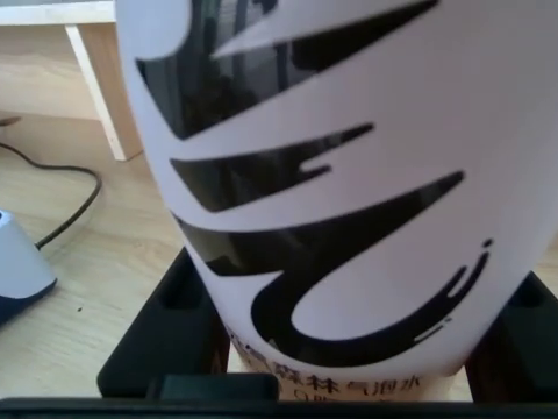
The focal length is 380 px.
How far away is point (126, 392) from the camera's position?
6.6 cm

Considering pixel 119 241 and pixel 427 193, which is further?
pixel 119 241

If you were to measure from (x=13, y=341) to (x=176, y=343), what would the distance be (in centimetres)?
29.5

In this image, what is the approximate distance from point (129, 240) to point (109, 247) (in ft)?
0.06

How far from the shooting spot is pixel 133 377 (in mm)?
69

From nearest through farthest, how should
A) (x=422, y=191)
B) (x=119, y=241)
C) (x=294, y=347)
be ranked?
(x=422, y=191), (x=294, y=347), (x=119, y=241)

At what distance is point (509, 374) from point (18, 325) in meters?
0.35

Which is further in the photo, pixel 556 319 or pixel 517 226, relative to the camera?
pixel 556 319

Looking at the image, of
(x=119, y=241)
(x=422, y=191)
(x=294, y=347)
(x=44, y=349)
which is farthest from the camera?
(x=119, y=241)

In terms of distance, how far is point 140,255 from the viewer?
0.39 m

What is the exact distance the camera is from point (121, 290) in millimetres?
341

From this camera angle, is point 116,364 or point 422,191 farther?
point 116,364

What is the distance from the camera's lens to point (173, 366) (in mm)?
71

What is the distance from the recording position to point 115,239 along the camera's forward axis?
1.351 feet

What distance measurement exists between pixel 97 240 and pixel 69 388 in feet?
0.59

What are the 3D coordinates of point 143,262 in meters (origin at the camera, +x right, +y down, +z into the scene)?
(-0.129, 0.051, 0.376)

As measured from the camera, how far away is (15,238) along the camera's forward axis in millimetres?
298

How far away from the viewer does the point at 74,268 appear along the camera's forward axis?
1.222 feet

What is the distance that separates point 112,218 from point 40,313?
0.479 feet

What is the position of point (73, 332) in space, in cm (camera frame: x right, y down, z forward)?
(-15.7, 9.4, 30.4)

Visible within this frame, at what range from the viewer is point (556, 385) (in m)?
0.06

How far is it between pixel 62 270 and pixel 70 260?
0.053 ft

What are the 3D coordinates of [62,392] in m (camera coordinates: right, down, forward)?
(-0.140, 0.119, 0.258)
